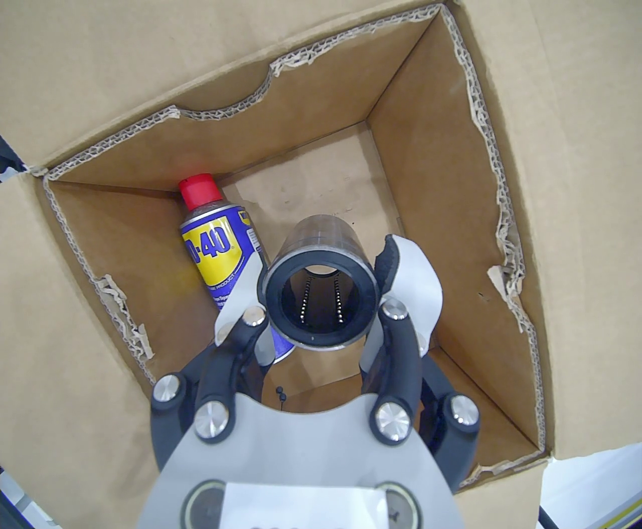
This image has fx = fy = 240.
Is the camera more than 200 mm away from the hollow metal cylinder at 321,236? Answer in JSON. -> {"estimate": false}
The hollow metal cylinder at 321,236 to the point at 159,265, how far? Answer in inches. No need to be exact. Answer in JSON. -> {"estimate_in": 6}
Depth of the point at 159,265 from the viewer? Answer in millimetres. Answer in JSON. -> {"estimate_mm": 190}
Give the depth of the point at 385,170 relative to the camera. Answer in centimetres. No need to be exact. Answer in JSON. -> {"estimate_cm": 26}
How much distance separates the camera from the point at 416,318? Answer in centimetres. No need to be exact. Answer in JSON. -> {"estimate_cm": 8}
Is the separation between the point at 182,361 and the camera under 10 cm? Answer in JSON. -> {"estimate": false}
